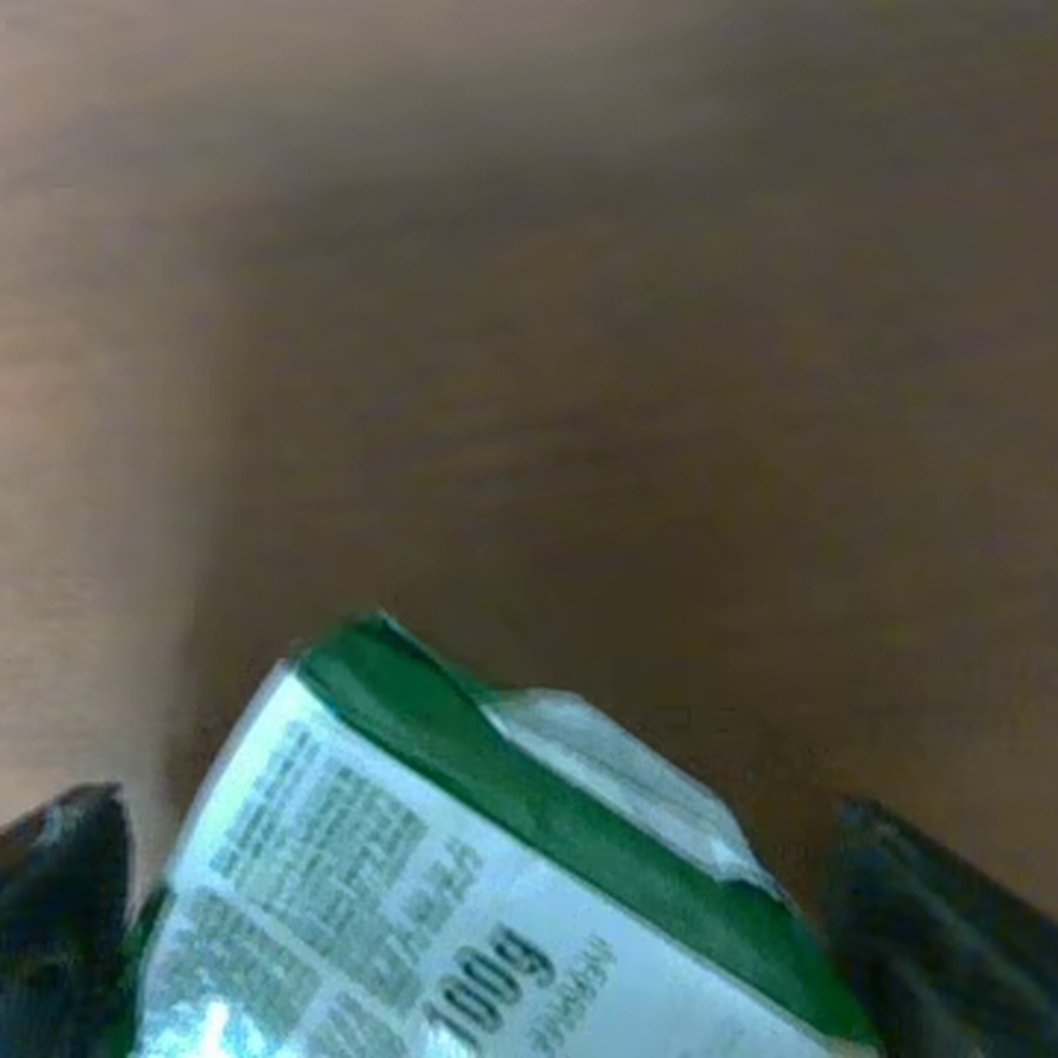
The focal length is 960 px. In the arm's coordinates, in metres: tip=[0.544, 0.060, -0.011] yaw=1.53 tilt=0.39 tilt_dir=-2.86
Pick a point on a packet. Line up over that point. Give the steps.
Packet: at (477, 865)
Spot straight below the gripper: (465, 874)
Gap right in the image ≈ 0.005 m
Gap up in the image ≈ 0.010 m
Image right, in the arm's axes = (cos(yaw), sin(yaw)) = (cos(1.53), sin(1.53)) = (0.041, 0.999)
Image up, in the arm's axes = (-sin(yaw), cos(yaw)) = (-0.999, 0.041)
Move = gap right · image right + gap up · image up = 0.005 · (0.041, 0.999) + 0.010 · (-0.999, 0.041) = (-0.010, 0.005) m
Target = tip + move = (0.544, 0.060) + (-0.010, 0.005) = (0.534, 0.065) m
Length of the move = √((-0.010)² + 0.005²) = 0.011 m
Already lined up (within 0.02 m)? 0.011 < 0.02, so yes
